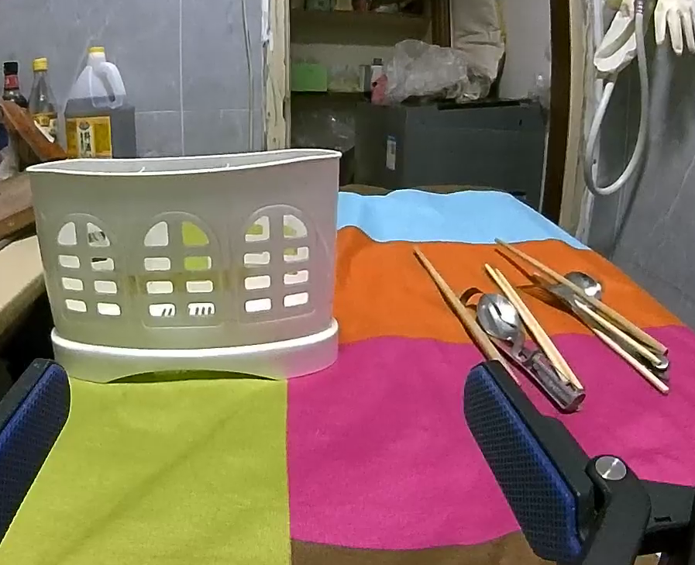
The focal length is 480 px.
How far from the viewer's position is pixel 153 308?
0.25 m

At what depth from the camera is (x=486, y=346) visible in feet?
1.04

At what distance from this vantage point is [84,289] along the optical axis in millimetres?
240

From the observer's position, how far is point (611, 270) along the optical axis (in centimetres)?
45.5

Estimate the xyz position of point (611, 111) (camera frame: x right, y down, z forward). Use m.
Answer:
(0.632, -0.366, 0.933)

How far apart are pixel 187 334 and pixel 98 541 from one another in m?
0.13

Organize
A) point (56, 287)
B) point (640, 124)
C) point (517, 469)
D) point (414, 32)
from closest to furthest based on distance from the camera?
1. point (517, 469)
2. point (56, 287)
3. point (640, 124)
4. point (414, 32)

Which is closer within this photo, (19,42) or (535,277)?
(535,277)

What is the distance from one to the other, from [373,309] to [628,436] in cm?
21.4

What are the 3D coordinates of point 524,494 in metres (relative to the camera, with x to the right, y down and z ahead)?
(0.037, 0.043, 0.085)

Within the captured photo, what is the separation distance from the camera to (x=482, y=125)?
4.311 ft

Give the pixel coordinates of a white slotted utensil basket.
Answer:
(182,251)

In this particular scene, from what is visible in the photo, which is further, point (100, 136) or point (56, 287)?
point (100, 136)

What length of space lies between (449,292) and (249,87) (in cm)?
63.9

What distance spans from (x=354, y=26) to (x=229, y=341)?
2.11m

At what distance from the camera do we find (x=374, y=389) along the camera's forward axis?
0.28 meters

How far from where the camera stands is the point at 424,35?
2.03 metres

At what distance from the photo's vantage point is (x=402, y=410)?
0.26m
